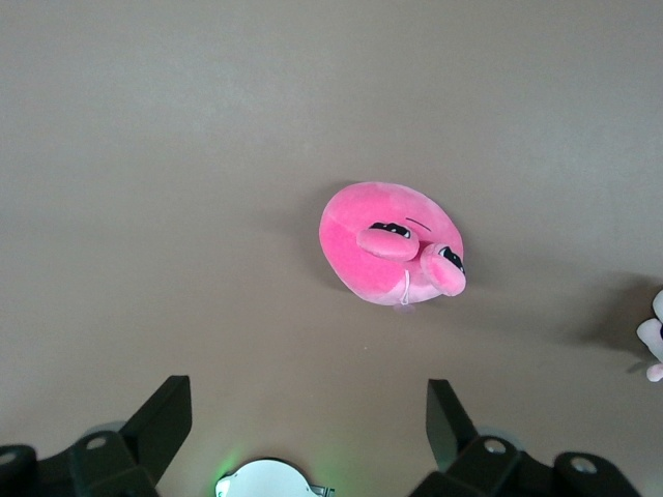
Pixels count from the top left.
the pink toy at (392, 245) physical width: 170mm.
